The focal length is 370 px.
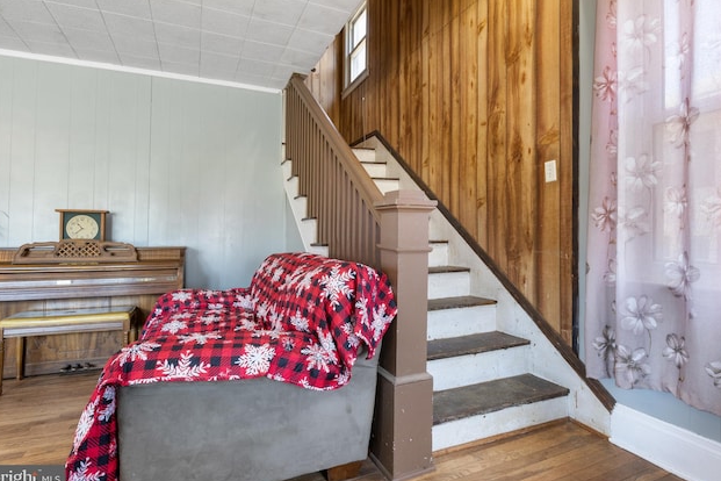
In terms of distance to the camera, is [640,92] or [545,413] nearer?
[640,92]

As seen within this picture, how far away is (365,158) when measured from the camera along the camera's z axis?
3.75m

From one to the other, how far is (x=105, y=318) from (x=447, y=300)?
7.63 ft

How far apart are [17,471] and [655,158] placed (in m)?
2.86

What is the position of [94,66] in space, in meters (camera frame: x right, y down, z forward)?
(-2.24, -1.46, 3.12)

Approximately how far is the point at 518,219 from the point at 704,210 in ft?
3.01

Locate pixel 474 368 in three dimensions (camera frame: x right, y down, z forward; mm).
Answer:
(600, 678, 1962)

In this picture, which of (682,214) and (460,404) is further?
(460,404)

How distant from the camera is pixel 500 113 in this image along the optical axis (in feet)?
7.62

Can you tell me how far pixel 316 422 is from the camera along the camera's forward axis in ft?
4.46

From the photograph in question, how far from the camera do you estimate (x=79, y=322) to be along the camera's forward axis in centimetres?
246

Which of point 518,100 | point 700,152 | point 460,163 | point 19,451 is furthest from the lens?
point 460,163

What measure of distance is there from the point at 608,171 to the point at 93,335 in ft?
11.7

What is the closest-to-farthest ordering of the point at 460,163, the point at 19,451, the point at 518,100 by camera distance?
the point at 19,451
the point at 518,100
the point at 460,163

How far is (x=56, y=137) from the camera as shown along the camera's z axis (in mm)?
3032

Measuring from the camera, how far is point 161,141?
3.33m

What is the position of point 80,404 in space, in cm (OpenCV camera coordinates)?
(-167, 98, 219)

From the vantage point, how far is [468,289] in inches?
99.0

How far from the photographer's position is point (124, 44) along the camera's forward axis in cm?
283

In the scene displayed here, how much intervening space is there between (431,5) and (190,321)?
293 centimetres

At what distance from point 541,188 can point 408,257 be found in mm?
1087

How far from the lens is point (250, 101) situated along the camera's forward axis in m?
3.67

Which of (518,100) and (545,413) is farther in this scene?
(518,100)
